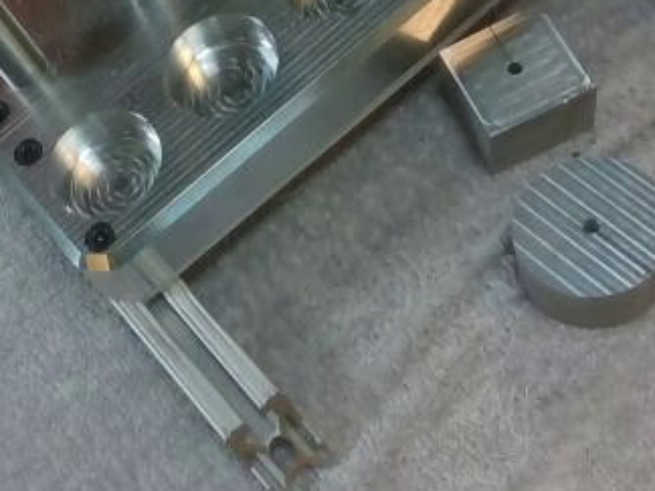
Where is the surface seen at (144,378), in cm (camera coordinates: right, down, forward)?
(-6.6, 4.8, 44.0)

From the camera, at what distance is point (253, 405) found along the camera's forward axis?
0.408 metres

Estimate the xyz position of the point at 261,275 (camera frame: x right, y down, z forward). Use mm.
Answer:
(-24, 11, 447)

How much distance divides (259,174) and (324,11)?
0.197 feet

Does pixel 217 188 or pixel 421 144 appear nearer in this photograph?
pixel 217 188

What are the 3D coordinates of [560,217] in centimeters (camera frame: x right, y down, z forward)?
(7.5, -0.9, 40.5)

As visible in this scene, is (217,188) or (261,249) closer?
(217,188)

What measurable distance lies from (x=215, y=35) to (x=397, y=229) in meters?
0.095

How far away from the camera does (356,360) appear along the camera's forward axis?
0.427 meters

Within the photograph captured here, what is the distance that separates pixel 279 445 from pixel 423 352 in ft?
0.193

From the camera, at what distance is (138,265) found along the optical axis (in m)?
0.408

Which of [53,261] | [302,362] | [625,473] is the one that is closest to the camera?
[625,473]

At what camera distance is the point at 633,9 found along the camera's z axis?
0.461 m

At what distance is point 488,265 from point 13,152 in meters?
0.169

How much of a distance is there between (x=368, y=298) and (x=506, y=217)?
0.056m

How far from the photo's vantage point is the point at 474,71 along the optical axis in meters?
0.430

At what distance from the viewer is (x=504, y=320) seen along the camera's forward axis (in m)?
0.424

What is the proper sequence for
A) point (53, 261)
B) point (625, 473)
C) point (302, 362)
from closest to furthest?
1. point (625, 473)
2. point (302, 362)
3. point (53, 261)

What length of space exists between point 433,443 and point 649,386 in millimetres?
71

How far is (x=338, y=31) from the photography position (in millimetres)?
415

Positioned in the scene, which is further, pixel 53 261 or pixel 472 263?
pixel 53 261

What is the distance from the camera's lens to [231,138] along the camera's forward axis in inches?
16.06

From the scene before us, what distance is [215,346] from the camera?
41.5cm
